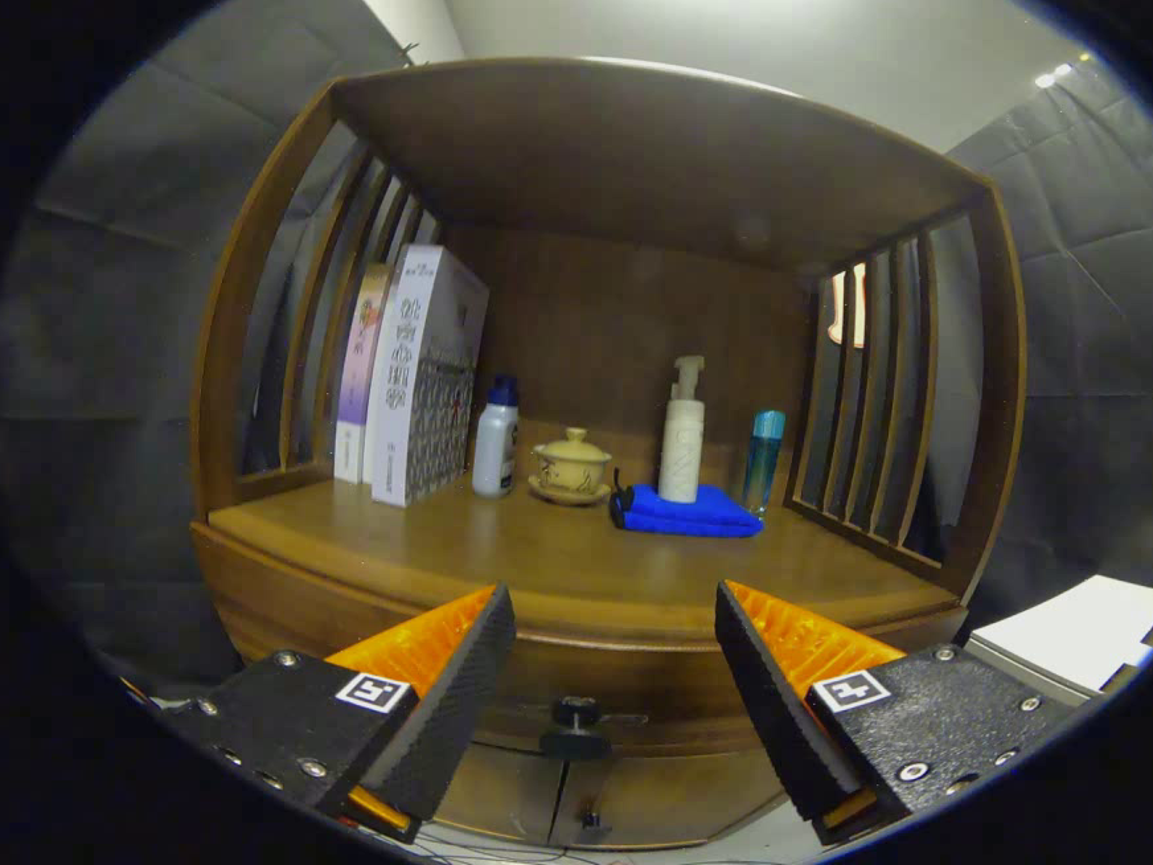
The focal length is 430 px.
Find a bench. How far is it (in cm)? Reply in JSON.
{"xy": [575, 561], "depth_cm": 28.0}
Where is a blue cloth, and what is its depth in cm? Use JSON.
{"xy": [685, 512], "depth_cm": 37.3}
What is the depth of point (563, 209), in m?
0.433
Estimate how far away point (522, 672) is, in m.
0.173
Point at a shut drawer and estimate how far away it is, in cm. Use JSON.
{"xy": [602, 693], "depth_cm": 17.4}
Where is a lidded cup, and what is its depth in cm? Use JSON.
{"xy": [571, 464], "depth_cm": 40.4}
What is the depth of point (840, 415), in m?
0.434
